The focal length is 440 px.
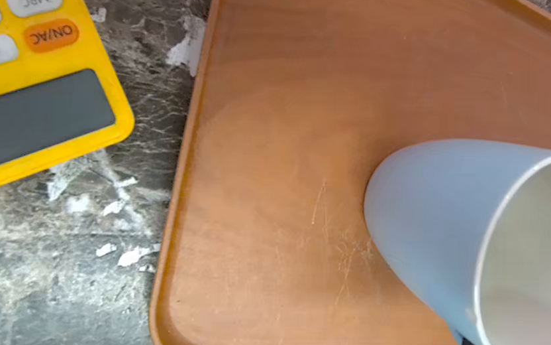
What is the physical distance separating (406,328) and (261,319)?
0.095 meters

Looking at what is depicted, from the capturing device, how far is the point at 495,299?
0.656 ft

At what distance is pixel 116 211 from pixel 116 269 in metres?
0.025

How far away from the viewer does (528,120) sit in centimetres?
27.0

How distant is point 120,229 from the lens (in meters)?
0.216

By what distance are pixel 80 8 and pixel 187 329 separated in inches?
5.40

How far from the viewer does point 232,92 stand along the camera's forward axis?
8.45 inches

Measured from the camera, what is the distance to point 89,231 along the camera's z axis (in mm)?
213

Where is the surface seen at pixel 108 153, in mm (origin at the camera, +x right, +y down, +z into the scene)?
(-67, -8, 210)

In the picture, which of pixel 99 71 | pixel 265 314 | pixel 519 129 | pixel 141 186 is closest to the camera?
pixel 99 71

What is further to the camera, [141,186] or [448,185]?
[141,186]

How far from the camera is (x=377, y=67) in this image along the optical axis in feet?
0.765

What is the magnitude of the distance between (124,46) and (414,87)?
144 mm

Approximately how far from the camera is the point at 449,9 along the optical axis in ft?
0.786

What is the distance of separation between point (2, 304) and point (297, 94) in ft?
0.482

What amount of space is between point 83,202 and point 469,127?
0.207 meters

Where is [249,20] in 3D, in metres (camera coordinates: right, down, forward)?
(-0.010, -0.065, 0.211)

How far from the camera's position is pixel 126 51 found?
8.03 inches

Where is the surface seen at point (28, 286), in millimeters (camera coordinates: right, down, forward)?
(-97, 44, 211)

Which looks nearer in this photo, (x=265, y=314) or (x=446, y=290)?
(x=446, y=290)

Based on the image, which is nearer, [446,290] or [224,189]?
[446,290]

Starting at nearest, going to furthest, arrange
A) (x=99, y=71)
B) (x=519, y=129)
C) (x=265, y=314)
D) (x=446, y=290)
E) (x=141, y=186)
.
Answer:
(x=446, y=290) < (x=99, y=71) < (x=141, y=186) < (x=265, y=314) < (x=519, y=129)

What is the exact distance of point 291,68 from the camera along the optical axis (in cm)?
22.1
